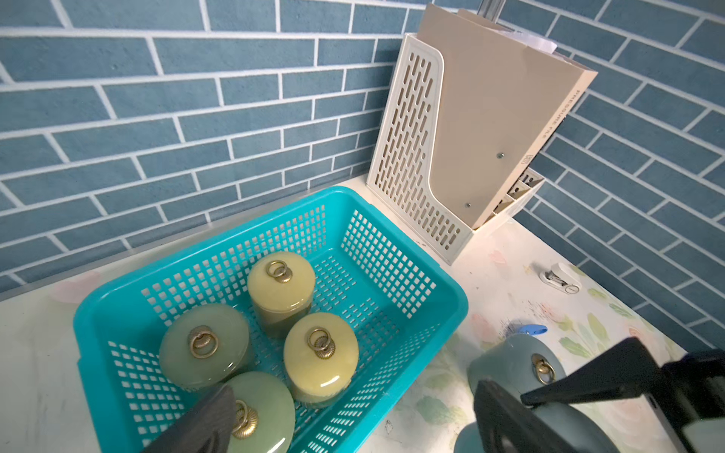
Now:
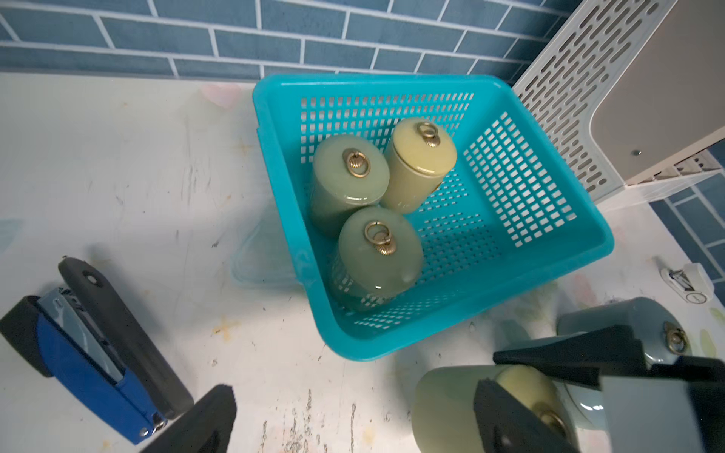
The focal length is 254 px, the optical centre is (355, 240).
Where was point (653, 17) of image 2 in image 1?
[430, 115]
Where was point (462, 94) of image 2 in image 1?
[313, 210]
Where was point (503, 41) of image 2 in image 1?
[348, 139]
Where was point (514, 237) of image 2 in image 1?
[404, 310]
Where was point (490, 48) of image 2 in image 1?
[340, 147]
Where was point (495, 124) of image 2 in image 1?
[353, 220]
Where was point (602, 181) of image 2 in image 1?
[458, 230]
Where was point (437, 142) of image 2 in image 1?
[290, 275]
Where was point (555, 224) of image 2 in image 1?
[426, 294]
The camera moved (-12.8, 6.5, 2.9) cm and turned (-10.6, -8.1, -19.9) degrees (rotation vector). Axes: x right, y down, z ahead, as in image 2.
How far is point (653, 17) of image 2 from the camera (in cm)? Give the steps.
In image 1: (430, 115)
Lens distortion: small, but non-square pixels can throw off triangulation
Estimated depth: about 32.0 cm
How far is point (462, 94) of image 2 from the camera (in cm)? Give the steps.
In image 1: (313, 210)
Lens distortion: small, but non-square pixels can throw off triangulation
Estimated depth: about 35.2 cm
